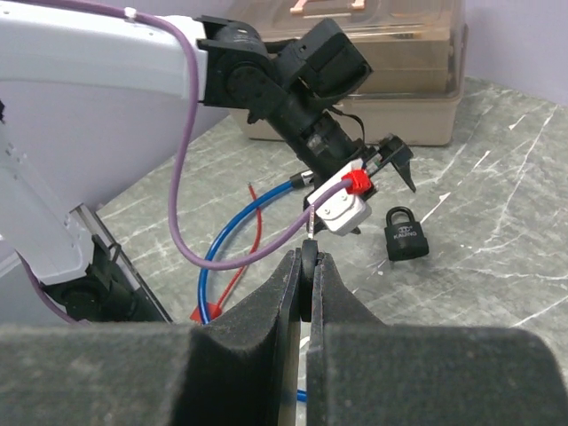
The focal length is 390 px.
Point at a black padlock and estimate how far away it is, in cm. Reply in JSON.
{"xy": [407, 248], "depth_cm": 53.1}
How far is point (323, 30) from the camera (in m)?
0.357
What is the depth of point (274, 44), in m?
0.395
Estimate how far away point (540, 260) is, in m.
0.508
